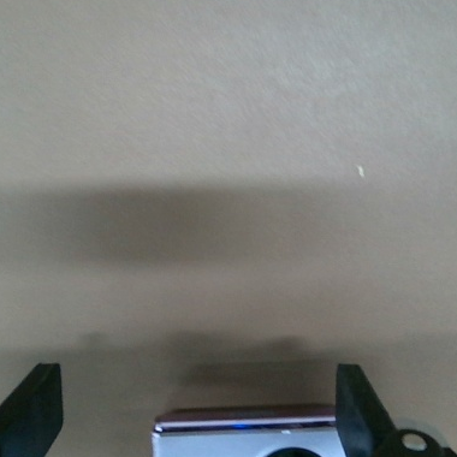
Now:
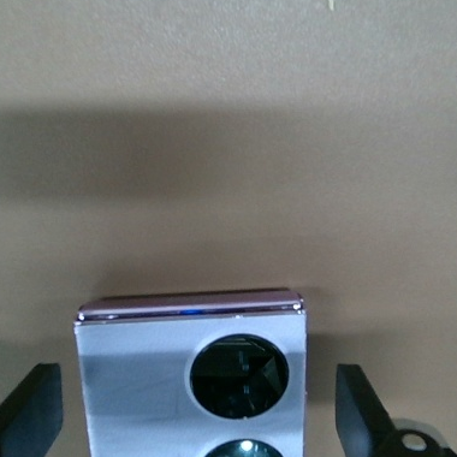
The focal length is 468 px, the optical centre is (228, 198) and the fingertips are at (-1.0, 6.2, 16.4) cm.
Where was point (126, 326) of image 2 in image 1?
[196, 438]
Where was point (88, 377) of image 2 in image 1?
out of view
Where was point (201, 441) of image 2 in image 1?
out of view
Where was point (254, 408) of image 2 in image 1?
out of view
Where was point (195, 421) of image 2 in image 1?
out of view
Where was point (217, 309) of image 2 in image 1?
[271, 424]
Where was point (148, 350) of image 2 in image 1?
out of view
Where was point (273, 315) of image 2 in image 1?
[318, 431]
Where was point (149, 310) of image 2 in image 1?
[214, 424]
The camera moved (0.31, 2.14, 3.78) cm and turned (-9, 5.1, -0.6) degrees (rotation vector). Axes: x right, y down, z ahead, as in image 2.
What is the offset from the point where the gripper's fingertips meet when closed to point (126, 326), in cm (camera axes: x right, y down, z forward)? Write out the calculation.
In image 1: (196, 438)
Lens distortion: small
Without the rotation = (196, 438) rotated by (9, -5.1, 0.6) degrees = (155, 353)
Parallax in x = 155 − 126 = 29 px
Pixels from centre = 155 − 228 = -73 px
Depth = (focal length × move right − pixels from centre × move ahead) / parallax = (468 × 0.31 − (-73) × 3.78) / 29 = (145.08 − (-275.94)) / 29 = 421.02 / 29 = 14.5 cm
Right of the camera = (x − centre x) × depth / focal length = (126 − 228) × 14.5 / 468 = -3.2 cm
Down from the camera = (y − centre y) × depth / focal length = (326 − 198) × 14.5 / 468 = 4.0 cm
Offset = (right, down, depth) − fingertips = (-3.2, 4.0, 14.5) − (-1.0, 6.2, 16.4) = (-2.2, -2.2, -1.9) cm
Between the fingers? no
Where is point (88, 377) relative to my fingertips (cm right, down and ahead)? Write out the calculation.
In image 1: out of view, so can't triangulate
Depth by eye ≈ 14.7 cm
Right of the camera = (x − centre x) × depth / focal length = (88 − 228) × 14.7 / 468 = -4.4 cm
Down from the camera = (y − centre y) × depth / focal length = (377 − 198) × 14.7 / 468 = 5.6 cm
Offset = (right, down, depth) − fingertips = (-4.4, 5.6, 14.7) − (-1.0, 6.2, 16.4) = (-3.4, -0.6, -1.7) cm
Between the fingers? maybe
